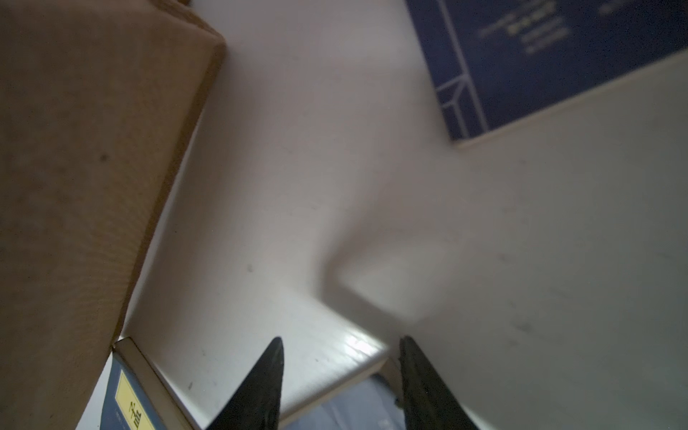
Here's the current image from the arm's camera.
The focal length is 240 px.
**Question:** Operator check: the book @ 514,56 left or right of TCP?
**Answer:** Right

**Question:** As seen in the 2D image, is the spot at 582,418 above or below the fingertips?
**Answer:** Below

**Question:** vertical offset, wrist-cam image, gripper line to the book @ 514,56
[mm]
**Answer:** 94 millimetres up

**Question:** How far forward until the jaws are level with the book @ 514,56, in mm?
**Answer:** 18 millimetres

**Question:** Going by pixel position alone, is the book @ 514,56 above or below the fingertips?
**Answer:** Above

